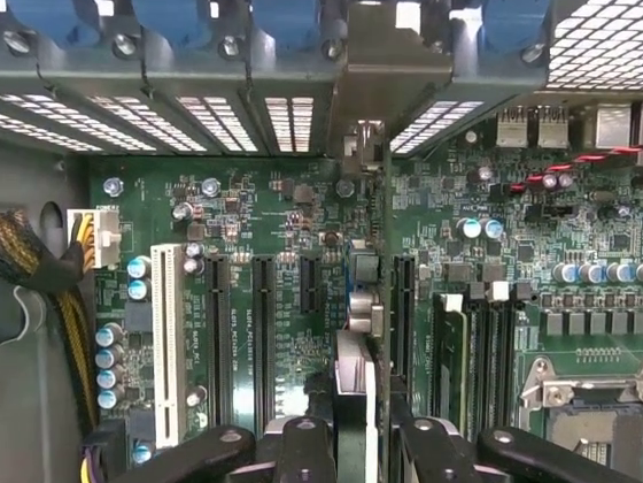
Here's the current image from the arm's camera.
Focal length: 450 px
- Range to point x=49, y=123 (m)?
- Somewhere near 0.132 m.
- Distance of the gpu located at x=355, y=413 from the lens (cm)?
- Depth: 11.7 cm.
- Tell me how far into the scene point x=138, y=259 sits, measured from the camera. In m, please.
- 0.192 m or so.
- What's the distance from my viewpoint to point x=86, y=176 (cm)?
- Somewhere near 19.6 cm.
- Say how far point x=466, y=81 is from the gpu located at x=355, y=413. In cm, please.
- About 8.5 cm.
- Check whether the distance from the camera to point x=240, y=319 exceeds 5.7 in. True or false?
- true
